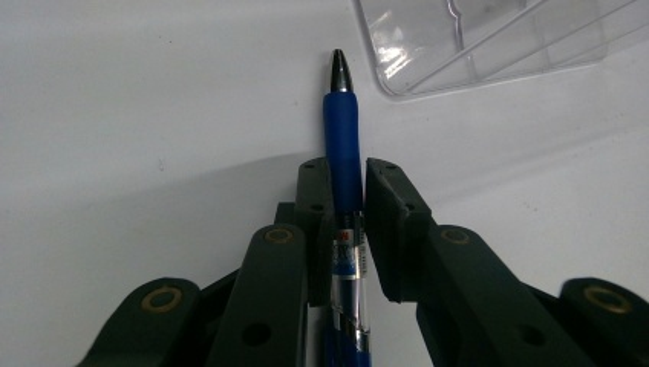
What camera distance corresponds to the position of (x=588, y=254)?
14.2 cm

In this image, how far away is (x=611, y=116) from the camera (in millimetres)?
152

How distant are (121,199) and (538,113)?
0.518ft

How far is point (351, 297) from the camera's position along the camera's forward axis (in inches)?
3.49

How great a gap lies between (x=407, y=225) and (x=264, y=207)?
50 mm

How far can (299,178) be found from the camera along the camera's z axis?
89mm

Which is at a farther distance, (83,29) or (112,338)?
(83,29)

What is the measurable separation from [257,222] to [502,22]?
0.128m

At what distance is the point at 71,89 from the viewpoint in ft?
0.309

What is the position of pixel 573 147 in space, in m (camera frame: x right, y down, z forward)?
(0.108, -0.016, 0.143)

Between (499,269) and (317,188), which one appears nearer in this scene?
(499,269)

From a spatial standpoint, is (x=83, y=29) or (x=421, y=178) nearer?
(x=83, y=29)

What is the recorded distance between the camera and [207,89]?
10.5 centimetres

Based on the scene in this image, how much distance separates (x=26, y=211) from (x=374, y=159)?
0.096 m

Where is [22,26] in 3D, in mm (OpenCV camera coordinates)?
(-84, -44, 92)

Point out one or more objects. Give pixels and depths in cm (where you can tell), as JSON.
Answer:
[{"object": "blue pen", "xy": [342, 144], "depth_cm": 9.4}, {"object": "clear plastic organizer", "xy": [490, 38]}]

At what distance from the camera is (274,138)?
0.109 metres

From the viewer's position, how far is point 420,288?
0.078 m
